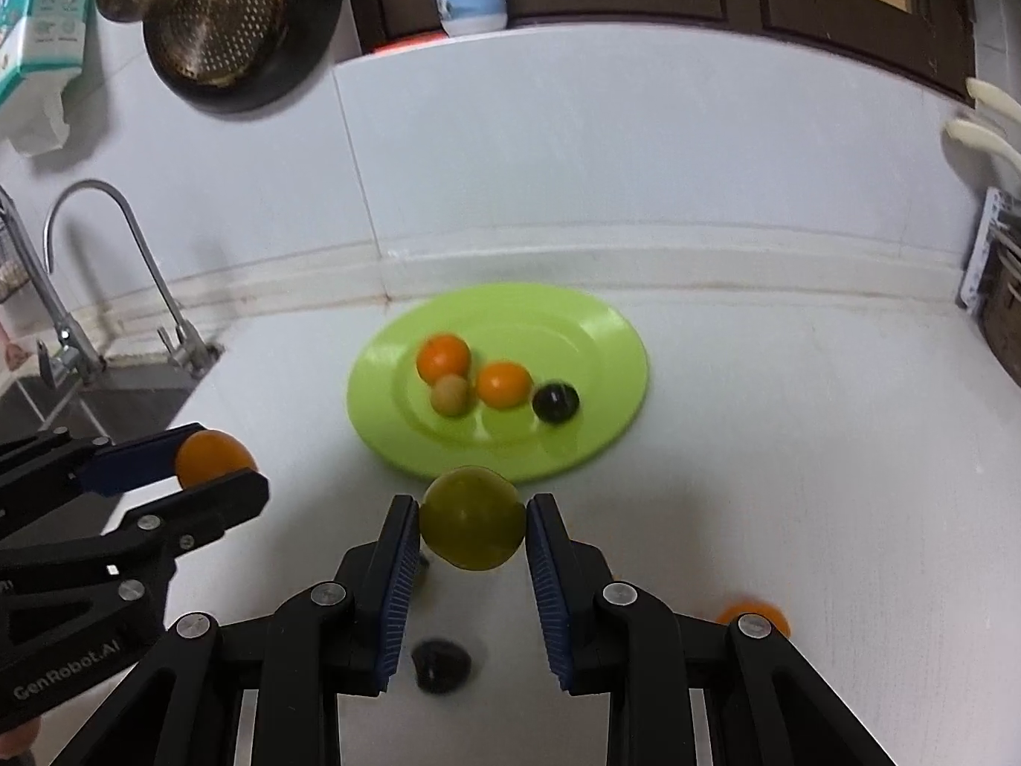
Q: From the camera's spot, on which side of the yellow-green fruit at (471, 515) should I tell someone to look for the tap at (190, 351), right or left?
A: Left.
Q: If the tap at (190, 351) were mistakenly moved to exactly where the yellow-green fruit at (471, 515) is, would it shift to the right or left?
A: Right.
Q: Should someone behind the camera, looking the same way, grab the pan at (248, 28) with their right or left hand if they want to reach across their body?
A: Right.
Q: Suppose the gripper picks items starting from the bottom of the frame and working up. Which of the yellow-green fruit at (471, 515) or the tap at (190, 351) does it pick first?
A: The yellow-green fruit.
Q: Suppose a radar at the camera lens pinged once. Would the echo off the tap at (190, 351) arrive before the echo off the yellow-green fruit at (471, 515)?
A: No.
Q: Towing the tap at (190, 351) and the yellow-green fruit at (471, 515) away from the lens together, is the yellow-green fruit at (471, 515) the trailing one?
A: Yes.
